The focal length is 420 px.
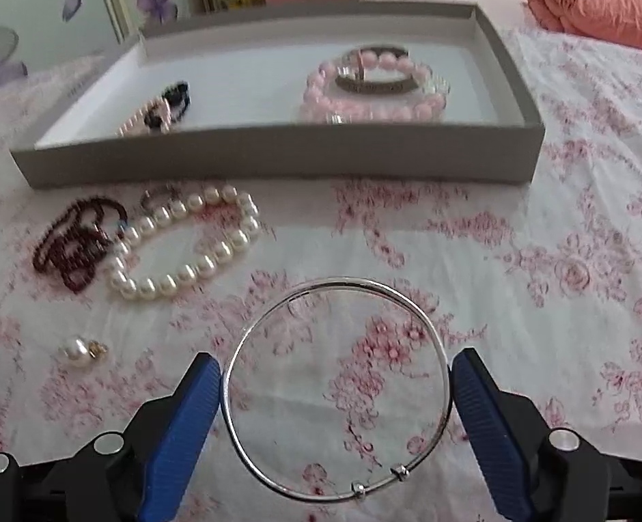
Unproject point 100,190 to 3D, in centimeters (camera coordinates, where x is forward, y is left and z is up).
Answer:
(23.4, 13.7, 4.3)

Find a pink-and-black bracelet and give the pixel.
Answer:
[161, 115]

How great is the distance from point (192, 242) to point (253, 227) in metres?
0.03

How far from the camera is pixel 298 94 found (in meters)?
0.27

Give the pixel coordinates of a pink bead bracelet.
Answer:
[373,108]

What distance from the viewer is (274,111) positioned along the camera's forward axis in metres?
0.26

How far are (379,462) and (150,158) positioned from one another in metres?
0.19

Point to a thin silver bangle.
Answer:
[341,285]

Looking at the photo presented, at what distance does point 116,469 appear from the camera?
69 millimetres

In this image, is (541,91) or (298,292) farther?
(541,91)

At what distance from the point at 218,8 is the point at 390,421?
2.47m

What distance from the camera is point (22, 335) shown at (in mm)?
171

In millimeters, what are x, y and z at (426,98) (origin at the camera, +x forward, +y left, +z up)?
(232, -62, 97)

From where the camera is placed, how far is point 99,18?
121.4 centimetres

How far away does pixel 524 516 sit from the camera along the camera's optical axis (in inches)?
2.38

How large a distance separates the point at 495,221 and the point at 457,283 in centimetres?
4.1

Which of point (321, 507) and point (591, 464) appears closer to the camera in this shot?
point (591, 464)

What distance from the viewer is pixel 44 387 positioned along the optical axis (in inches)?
5.97

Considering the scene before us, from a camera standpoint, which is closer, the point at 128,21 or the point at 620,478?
the point at 620,478

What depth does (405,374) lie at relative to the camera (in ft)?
0.47
